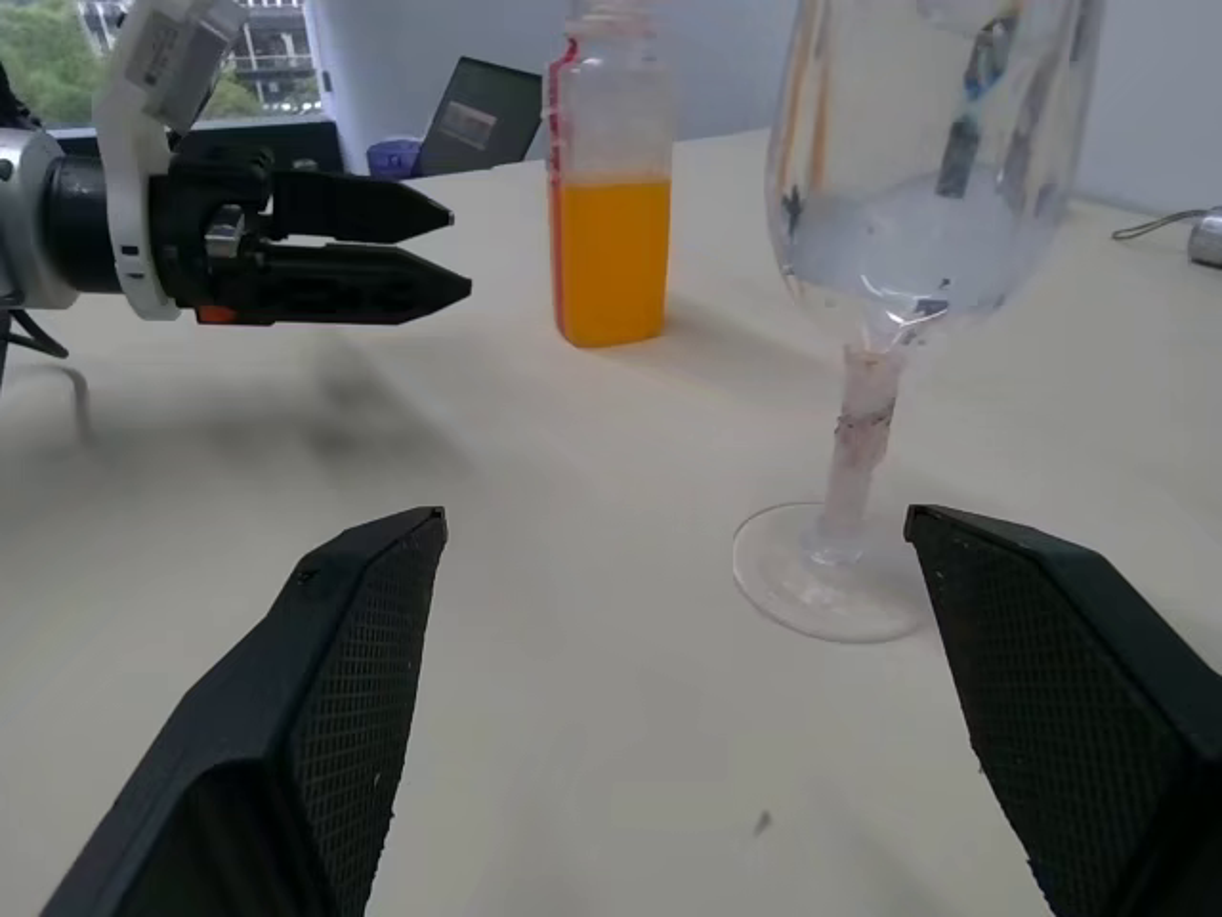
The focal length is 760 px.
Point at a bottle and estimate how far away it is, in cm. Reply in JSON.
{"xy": [608, 109], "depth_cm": 33.9}
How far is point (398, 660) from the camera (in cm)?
8.2
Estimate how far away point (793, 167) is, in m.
0.178
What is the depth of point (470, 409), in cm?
34.1
